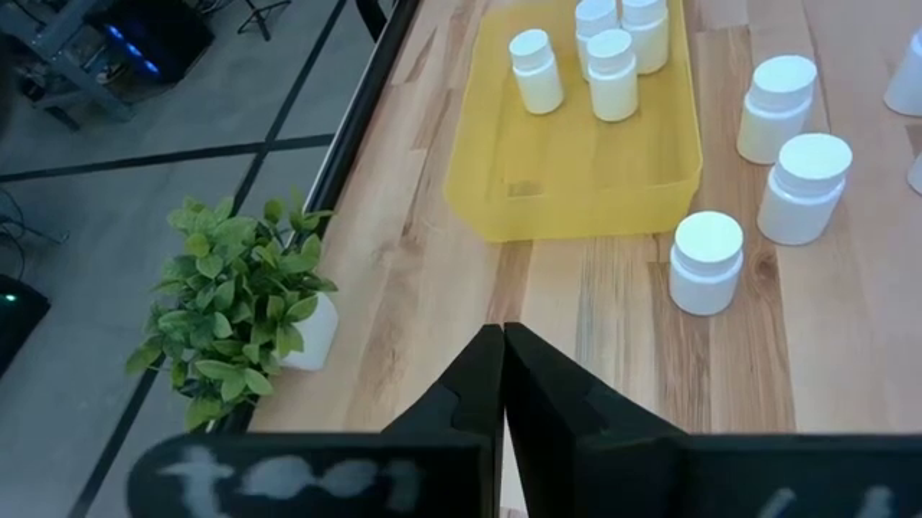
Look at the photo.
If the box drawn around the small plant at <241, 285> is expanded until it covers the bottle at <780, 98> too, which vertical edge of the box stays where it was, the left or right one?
Left.

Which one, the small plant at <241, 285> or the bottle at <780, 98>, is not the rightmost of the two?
The small plant.

